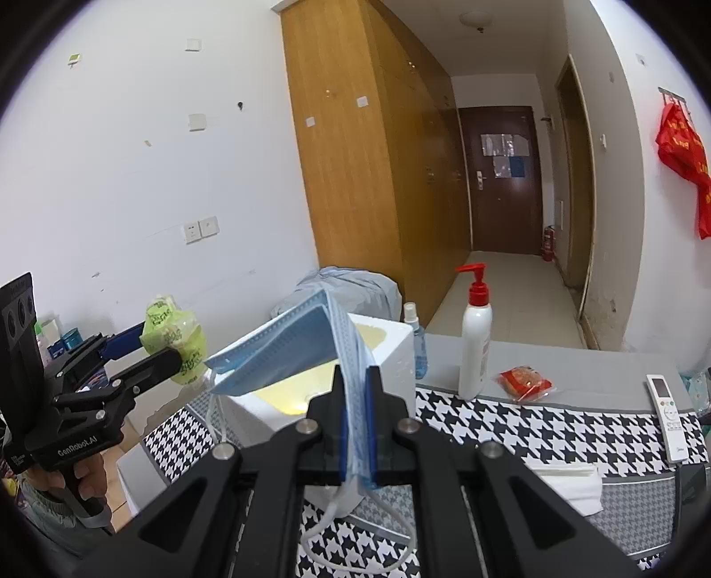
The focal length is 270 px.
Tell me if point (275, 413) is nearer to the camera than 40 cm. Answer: yep
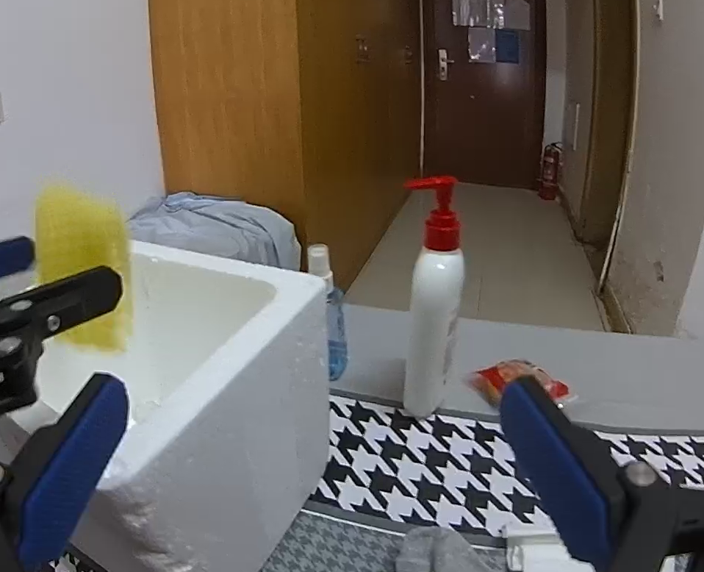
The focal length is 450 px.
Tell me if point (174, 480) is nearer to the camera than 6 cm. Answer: nope
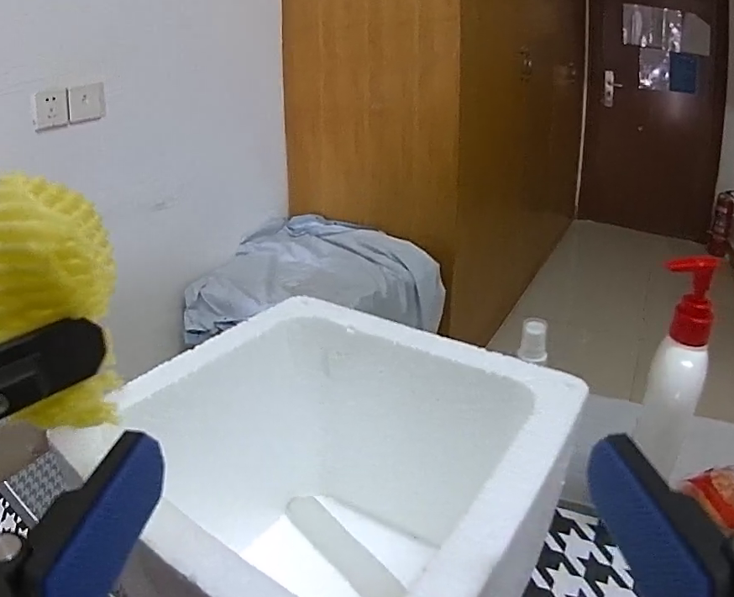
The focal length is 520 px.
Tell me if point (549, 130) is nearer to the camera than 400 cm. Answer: yep
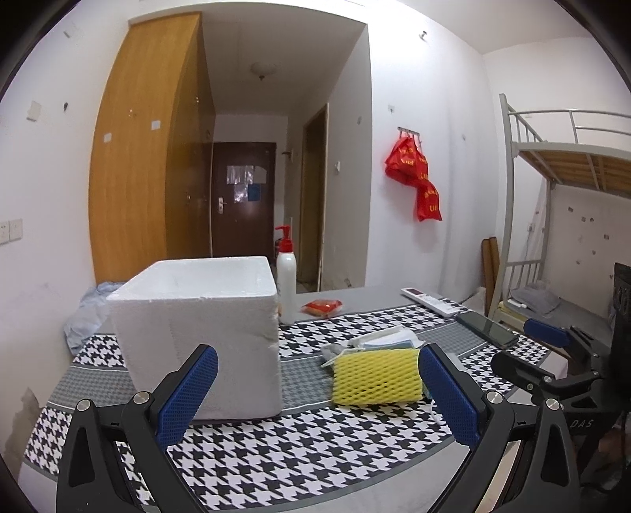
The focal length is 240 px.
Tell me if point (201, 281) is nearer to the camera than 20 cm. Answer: nope
